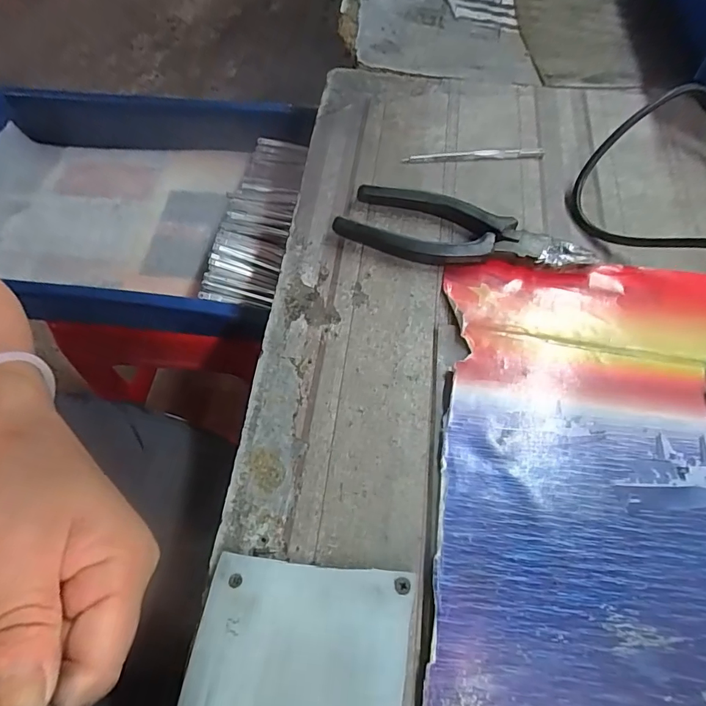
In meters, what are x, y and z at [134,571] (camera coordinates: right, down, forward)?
(-0.085, 0.085, 0.179)

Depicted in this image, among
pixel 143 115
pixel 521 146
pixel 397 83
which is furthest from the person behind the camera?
pixel 143 115

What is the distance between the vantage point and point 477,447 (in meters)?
0.250

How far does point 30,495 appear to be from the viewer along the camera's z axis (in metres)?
0.168

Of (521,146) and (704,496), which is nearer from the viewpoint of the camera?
(704,496)

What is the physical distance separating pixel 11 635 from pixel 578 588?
9.16 inches

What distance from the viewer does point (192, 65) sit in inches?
53.20

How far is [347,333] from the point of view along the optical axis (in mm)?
284

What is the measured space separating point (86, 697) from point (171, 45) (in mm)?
1668

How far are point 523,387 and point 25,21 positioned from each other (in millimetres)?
1964

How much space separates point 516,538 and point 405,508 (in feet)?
0.187

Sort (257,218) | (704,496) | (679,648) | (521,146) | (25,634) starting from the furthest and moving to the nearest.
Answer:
(257,218), (521,146), (704,496), (679,648), (25,634)

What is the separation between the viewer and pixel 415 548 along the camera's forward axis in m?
0.229

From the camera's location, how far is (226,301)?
0.413 metres

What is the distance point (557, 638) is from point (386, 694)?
0.083m

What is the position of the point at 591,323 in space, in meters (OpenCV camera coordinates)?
(0.149, -0.018, 0.287)

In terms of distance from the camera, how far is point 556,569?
22.5 cm

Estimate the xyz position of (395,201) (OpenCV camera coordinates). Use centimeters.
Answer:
(3.0, -10.6, 32.2)

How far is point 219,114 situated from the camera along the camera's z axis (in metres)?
0.524

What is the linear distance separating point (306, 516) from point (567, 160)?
0.319 m

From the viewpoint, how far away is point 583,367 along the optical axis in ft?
0.891

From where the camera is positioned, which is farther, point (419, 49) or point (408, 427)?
point (419, 49)

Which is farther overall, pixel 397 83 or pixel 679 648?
pixel 397 83
